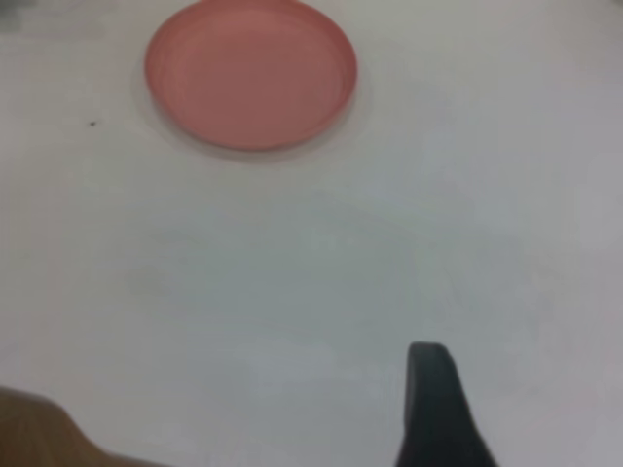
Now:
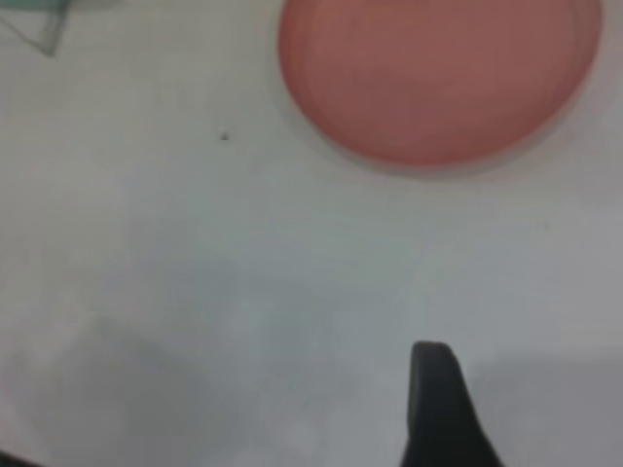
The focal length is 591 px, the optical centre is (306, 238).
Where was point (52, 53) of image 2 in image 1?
out of view
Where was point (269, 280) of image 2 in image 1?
[126, 220]
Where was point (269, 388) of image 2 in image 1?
[117, 293]
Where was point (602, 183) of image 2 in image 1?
[360, 175]
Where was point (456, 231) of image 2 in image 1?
[268, 196]
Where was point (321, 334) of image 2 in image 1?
[165, 256]
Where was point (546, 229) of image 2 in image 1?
[326, 198]
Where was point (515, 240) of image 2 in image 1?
[307, 204]
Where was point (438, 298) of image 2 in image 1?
[254, 235]
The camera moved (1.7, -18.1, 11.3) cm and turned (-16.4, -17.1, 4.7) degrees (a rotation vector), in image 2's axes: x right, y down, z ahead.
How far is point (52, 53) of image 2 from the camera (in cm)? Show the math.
Match in image 1: out of view, so can't triangulate
Estimated depth ≈ 48.0 cm
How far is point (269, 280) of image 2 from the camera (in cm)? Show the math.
Match in image 1: (126, 220)
Lens distortion: small
Without the rotation = (126, 220) rotated by (16.4, 17.1, -4.7) degrees = (297, 56)
Disparity in y = 56 - 280 = -224 px
Pixels from centre = 56 - 238 = -182 px
Depth = (focal length · move down - pixels from centre · move ahead) / disparity = (591 · (-18.1) - (-182) · 11.3) / (-224) = (-10697.1 - (-2056.6)) / (-224) = -8640.5 / (-224) = 38.6 cm
